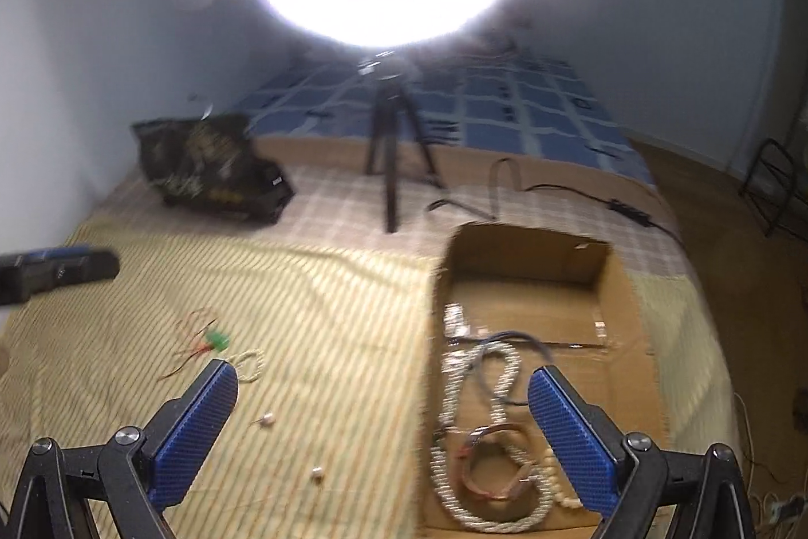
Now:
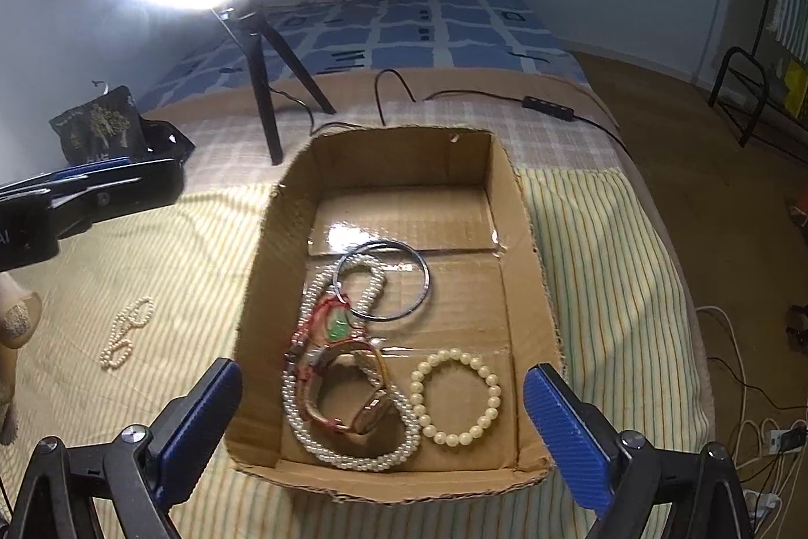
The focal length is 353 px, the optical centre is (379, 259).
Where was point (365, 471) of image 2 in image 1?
[507, 533]
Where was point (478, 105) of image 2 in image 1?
[574, 203]
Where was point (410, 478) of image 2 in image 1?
[541, 536]
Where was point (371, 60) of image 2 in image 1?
[466, 135]
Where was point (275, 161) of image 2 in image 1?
[390, 229]
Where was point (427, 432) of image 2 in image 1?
[557, 498]
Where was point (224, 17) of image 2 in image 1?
[364, 71]
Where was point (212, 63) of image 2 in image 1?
[293, 102]
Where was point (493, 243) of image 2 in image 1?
[600, 341]
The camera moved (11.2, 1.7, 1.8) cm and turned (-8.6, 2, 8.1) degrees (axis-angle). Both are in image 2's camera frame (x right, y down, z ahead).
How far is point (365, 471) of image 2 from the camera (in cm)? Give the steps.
Same point in image 1: (507, 533)
Lens distortion: too large to triangulate
Estimated depth ~ 18.7 cm
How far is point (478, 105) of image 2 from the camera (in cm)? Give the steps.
Same point in image 1: (574, 203)
Lens distortion: too large to triangulate
Estimated depth ~ 40.6 cm
